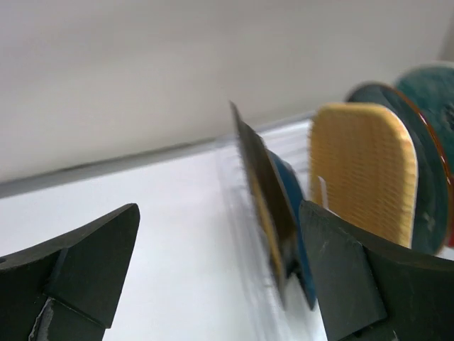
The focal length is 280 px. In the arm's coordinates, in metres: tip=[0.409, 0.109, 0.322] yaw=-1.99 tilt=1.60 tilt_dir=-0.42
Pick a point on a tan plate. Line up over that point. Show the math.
Tan plate: at (365, 170)
Where the gripper would land: (283, 333)
Error right in the picture ~ 0.125 m
Error up in the picture ~ 0.122 m
Picture right, in the arm's axes = (cos(yaw), sin(yaw)) = (cos(-1.99), sin(-1.99)) = (-0.407, -0.913)
Picture up, in the arm's axes = (-sin(yaw), cos(yaw)) = (0.913, -0.407)
Move = error right * picture right + error up * picture up = 0.125 * (-0.407, -0.913) + 0.122 * (0.913, -0.407) = (0.061, -0.164) m
Goal = tip + move = (0.409, 0.109) + (0.061, -0.164) = (0.470, -0.055) m
Length of the move = sqrt(0.061**2 + (-0.164)**2) = 0.175 m
Lined up to begin with (within 0.02 m)? 0.175 >= 0.02, so no
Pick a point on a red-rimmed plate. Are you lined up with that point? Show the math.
Red-rimmed plate: at (429, 192)
Where the gripper would land: (283, 333)
Error right in the picture ~ 0.161 m
Error up in the picture ~ 0.067 m
Picture right, in the arm's axes = (cos(yaw), sin(yaw)) = (cos(-1.99), sin(-1.99)) = (-0.407, -0.913)
Picture up, in the arm's axes = (-sin(yaw), cos(yaw)) = (0.913, -0.407)
Move = error right * picture right + error up * picture up = 0.161 * (-0.407, -0.913) + 0.067 * (0.913, -0.407) = (-0.004, -0.174) m
Goal = tip + move = (0.409, 0.109) + (-0.004, -0.174) = (0.405, -0.065) m
Length of the move = sqrt((-0.004)**2 + (-0.174)**2) = 0.174 m
Lined up (within 0.02 m)? 0.174 >= 0.02, so no
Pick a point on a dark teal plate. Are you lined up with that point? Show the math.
Dark teal plate: at (434, 89)
Where the gripper would land: (283, 333)
Error right in the picture ~ 0.218 m
Error up in the picture ~ 0.192 m
Picture right, in the arm's axes = (cos(yaw), sin(yaw)) = (cos(-1.99), sin(-1.99)) = (-0.407, -0.913)
Picture up, in the arm's axes = (-sin(yaw), cos(yaw)) = (0.913, -0.407)
Move = error right * picture right + error up * picture up = 0.218 * (-0.407, -0.913) + 0.192 * (0.913, -0.407) = (0.087, -0.277) m
Goal = tip + move = (0.409, 0.109) + (0.087, -0.277) = (0.496, -0.168) m
Length of the move = sqrt(0.087**2 + (-0.277)**2) = 0.290 m
Lined up (within 0.02 m)? 0.290 >= 0.02, so no
